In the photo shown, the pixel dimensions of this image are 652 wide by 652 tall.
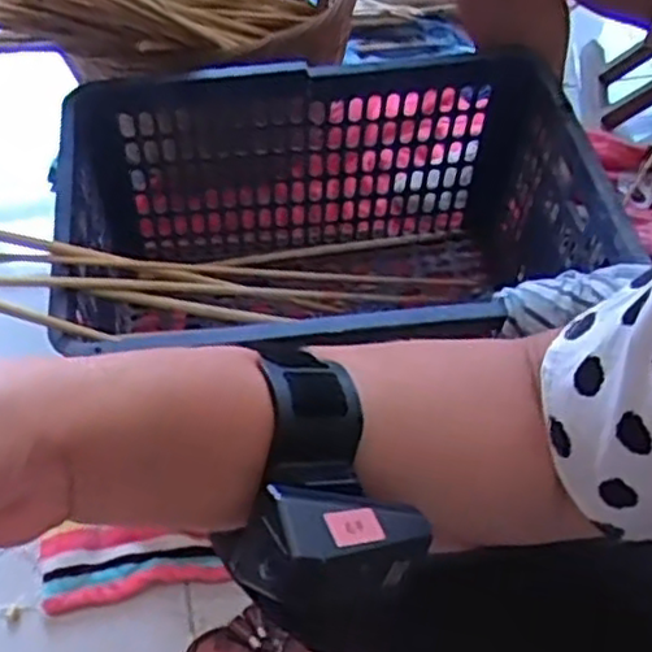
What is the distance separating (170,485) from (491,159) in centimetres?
76.4

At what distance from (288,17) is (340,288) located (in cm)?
37.6

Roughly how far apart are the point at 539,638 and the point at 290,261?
65.4 cm

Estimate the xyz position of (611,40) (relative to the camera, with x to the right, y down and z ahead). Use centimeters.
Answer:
(45.7, -45.8, 134.9)

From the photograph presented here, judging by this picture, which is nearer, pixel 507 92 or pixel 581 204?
pixel 581 204

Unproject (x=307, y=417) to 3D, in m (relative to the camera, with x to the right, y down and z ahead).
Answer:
(-0.007, 0.033, 0.303)

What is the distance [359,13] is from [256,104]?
1.693ft

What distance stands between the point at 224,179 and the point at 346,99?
0.550 feet

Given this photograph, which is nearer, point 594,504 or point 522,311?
point 594,504

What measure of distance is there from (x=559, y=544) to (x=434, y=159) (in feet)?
2.16

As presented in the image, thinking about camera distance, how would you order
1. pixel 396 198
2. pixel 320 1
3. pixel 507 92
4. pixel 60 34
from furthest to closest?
pixel 320 1, pixel 396 198, pixel 507 92, pixel 60 34

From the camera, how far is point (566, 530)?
37.5cm

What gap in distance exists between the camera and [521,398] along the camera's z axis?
0.36m

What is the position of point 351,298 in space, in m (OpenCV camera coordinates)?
(0.027, -0.030, 0.903)

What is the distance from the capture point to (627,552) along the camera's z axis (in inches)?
15.14

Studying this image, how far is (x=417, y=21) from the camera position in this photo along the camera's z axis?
4.157 feet

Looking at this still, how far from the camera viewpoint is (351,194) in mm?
978

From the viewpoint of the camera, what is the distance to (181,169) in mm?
899

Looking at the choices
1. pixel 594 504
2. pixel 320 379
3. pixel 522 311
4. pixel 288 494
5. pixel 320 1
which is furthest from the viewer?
pixel 320 1

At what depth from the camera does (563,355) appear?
1.157 ft

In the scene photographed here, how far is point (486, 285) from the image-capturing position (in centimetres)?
103.0

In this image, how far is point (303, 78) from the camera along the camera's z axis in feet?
2.69

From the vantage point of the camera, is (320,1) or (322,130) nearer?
(322,130)
